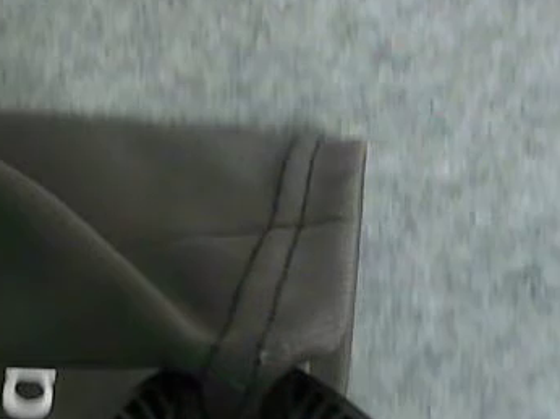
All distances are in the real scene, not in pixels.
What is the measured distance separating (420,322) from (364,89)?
7.6 centimetres

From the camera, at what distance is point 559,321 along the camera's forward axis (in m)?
0.208

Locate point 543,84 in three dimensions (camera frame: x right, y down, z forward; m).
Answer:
(0.084, -0.040, 0.231)

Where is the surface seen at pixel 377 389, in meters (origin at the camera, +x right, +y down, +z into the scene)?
(0.028, 0.051, 0.204)

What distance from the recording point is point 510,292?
0.211m

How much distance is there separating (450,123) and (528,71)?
0.104 ft

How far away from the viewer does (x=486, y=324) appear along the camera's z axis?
0.209 m

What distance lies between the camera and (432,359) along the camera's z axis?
0.206 m

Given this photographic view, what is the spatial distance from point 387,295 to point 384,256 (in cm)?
1.2

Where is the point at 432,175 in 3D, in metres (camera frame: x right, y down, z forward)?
(0.047, -0.011, 0.223)

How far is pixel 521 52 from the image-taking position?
0.235m

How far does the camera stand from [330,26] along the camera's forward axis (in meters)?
0.240

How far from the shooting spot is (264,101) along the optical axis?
0.233 m

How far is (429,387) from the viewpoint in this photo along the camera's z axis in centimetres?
20.4

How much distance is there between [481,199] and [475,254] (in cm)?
1.8

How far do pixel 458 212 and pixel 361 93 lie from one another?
0.049 meters

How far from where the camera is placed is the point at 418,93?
23.2cm

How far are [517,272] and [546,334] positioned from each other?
0.020 m
